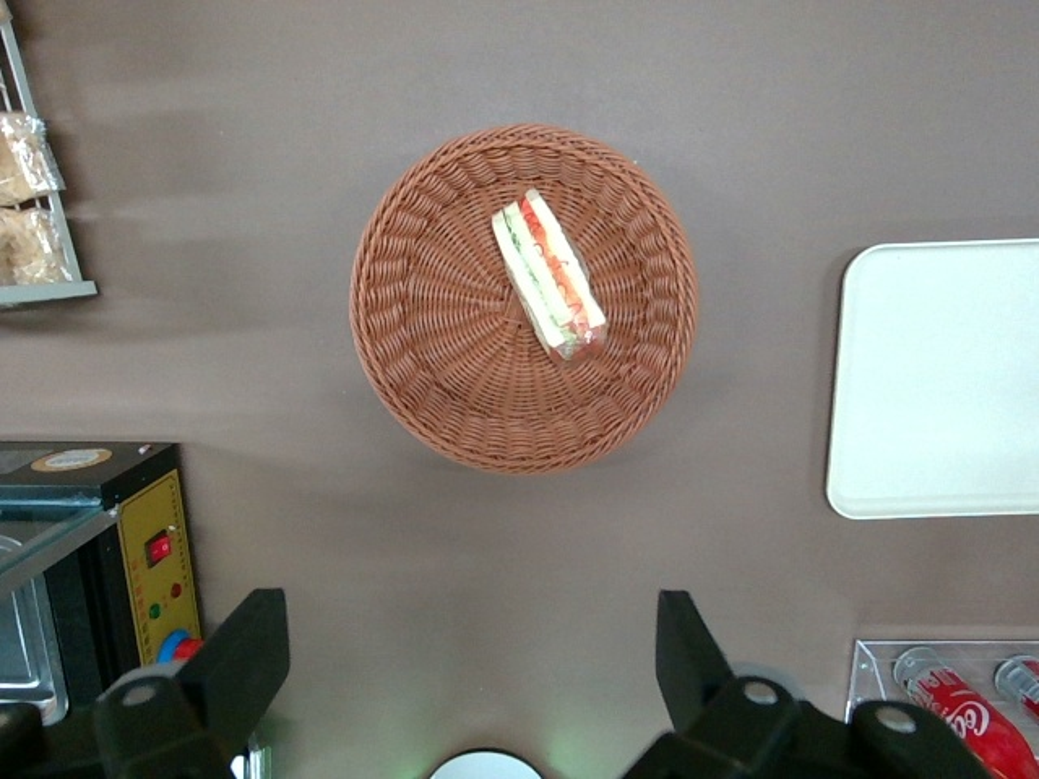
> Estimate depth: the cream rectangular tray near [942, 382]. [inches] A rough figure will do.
23 inches.
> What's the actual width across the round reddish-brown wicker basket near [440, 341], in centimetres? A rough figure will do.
29 centimetres.
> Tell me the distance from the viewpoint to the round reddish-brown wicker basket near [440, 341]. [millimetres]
584 millimetres.
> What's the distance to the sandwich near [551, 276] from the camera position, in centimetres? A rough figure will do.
48 centimetres.
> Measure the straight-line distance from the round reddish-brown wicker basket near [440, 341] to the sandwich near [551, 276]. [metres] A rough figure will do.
0.15 metres.
